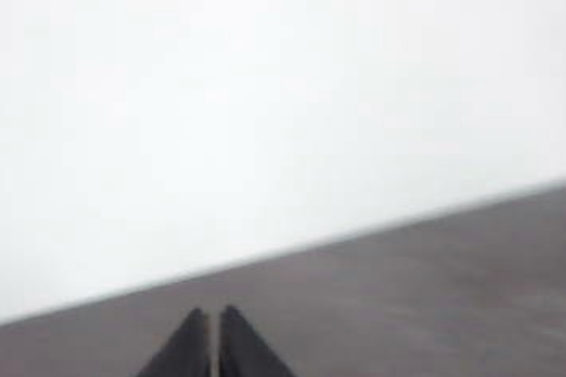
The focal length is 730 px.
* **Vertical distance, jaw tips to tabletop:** 338 mm
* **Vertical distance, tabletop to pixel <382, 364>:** 0 mm
